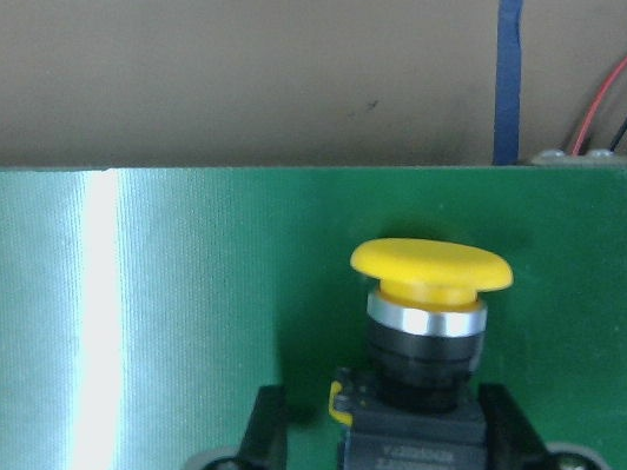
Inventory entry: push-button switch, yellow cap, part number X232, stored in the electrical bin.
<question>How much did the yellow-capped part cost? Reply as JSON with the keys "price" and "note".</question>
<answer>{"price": null, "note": "The price can't be told from the photo."}</answer>
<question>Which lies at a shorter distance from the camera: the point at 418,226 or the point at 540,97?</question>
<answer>point at 418,226</answer>
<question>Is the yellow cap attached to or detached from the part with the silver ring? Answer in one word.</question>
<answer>Attached</answer>
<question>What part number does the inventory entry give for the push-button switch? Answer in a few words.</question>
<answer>Part number X232</answer>
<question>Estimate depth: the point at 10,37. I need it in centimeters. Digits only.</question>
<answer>23</answer>
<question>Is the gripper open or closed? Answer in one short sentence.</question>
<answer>The gripper is closed on the yellow-capped part.</answer>
